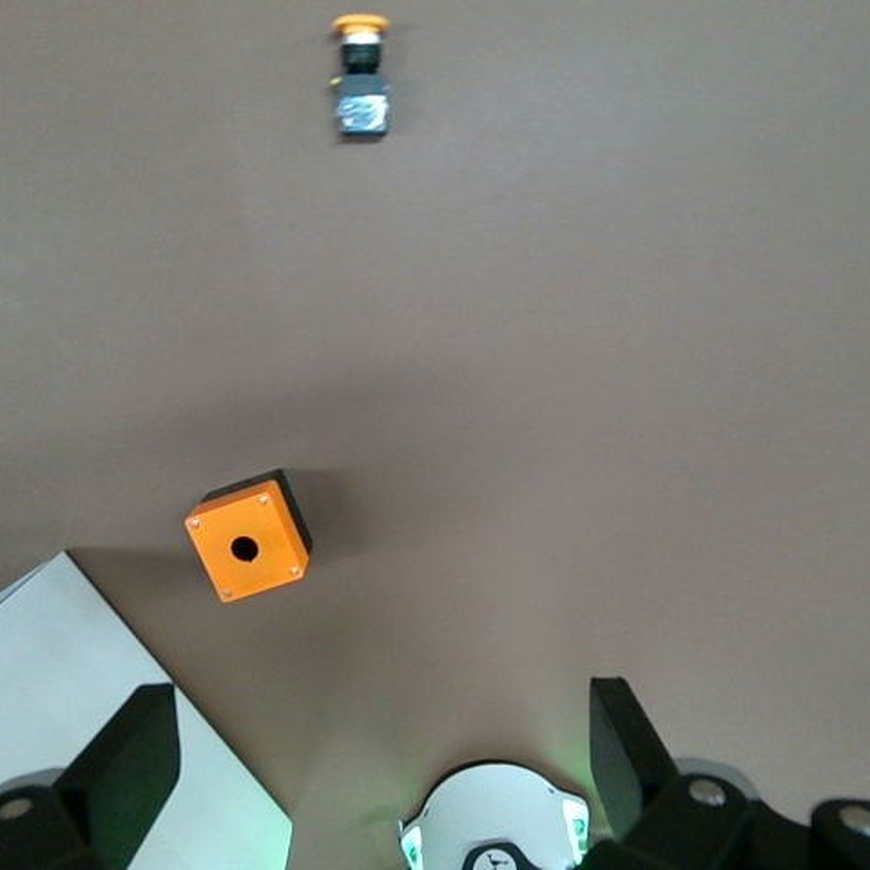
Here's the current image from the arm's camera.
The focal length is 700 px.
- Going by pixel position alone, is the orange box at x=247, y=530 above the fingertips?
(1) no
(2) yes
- 2
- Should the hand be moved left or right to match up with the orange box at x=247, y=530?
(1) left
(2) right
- 1
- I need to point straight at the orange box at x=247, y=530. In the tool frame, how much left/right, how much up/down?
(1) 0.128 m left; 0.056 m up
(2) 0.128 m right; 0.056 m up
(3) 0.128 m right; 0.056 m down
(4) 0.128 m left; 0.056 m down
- 4
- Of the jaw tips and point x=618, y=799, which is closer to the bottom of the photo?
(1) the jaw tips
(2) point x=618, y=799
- 2
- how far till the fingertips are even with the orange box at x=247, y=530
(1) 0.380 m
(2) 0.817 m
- 1
